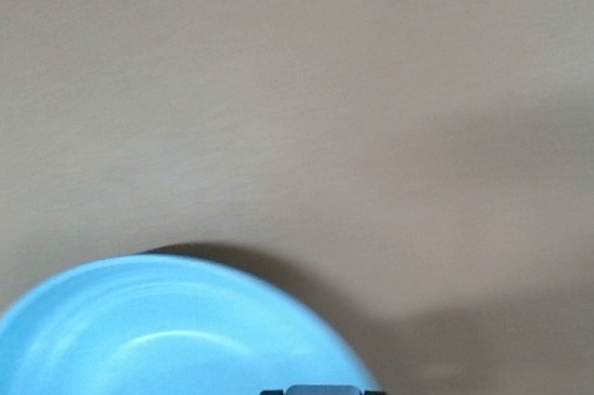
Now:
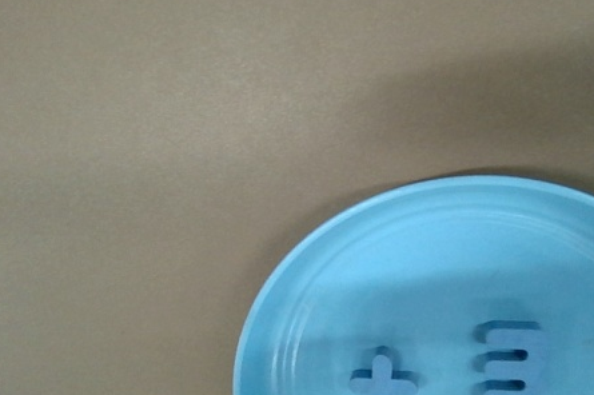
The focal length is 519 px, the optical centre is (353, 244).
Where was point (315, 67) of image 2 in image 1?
[27, 164]
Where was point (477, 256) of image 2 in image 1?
[179, 323]
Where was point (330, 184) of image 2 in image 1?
[54, 265]
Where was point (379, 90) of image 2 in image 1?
[82, 180]
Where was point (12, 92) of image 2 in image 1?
out of view
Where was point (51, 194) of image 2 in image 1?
out of view
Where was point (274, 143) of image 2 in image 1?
[3, 231]
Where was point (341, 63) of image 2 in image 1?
[48, 159]
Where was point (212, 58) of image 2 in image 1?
out of view
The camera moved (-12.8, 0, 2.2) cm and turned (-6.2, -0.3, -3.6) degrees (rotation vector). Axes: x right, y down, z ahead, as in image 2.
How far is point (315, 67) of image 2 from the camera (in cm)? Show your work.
Match in image 1: (27, 164)
Lens distortion: small
With the camera's turn undone = (27, 164) rotated by (6.2, 0.3, 3.6) degrees = (30, 85)
Disparity in x = 30 - 315 = -285 px
Pixels from centre = 30 - 353 = -323 px
Depth = (focal length × move right - pixels from centre × move ahead) / disparity = (519 × (-12.8) - (-323) × 2.2) / (-285) = (-6643.2 - (-710.6)) / (-285) = -5932.6 / (-285) = 20.8 cm
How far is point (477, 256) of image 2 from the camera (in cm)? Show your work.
Match in image 1: (179, 323)
Lens distortion: small
With the camera's turn undone = (179, 323) rotated by (6.2, 0.3, 3.6) degrees = (181, 255)
Disparity in x = 181 - 477 = -296 px
Pixels from centre = 181 - 353 = -172 px
Depth = (focal length × move right - pixels from centre × move ahead) / disparity = (519 × (-12.8) - (-172) × 2.2) / (-296) = (-6643.2 - (-378.4)) / (-296) = -6264.8 / (-296) = 21.2 cm
